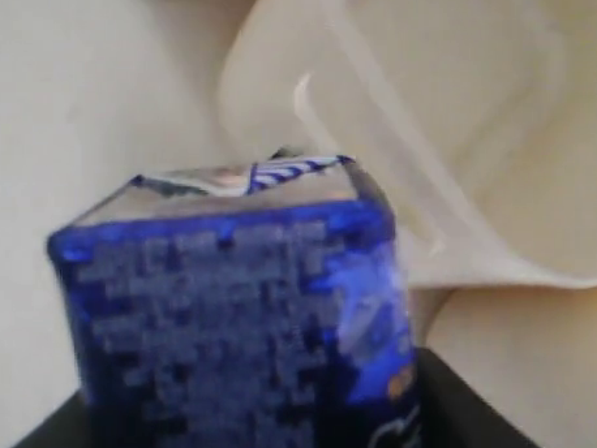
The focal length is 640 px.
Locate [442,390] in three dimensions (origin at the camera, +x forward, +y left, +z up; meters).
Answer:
(0.099, -0.022, -0.025)

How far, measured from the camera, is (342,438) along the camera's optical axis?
81 mm

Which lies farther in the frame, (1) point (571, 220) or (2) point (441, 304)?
(2) point (441, 304)

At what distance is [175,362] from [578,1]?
0.39m

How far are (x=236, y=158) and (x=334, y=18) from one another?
0.13 metres

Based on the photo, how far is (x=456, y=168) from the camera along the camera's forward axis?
38.7cm

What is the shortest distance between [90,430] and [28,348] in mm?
227

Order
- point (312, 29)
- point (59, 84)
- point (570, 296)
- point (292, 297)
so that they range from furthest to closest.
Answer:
point (59, 84) → point (570, 296) → point (312, 29) → point (292, 297)

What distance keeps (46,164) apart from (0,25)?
71mm

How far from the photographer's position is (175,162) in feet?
1.09

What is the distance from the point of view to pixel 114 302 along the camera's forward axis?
0.07m

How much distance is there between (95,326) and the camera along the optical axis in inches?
3.01

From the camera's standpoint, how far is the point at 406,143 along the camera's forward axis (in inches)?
8.07

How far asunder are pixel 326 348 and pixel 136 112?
27.4cm

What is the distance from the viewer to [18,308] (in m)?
0.29

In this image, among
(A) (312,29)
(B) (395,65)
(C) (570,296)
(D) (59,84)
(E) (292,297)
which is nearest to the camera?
(E) (292,297)

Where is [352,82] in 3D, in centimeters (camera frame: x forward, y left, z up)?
(19.8, -1.7, 4.3)

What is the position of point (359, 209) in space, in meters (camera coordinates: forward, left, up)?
(0.076, -0.007, 0.002)

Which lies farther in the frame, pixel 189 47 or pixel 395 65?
pixel 395 65

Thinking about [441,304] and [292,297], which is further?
[441,304]

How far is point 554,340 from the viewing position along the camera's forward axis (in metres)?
0.25

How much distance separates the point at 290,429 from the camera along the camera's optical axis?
0.08m

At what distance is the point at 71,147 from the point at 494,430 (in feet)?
0.89
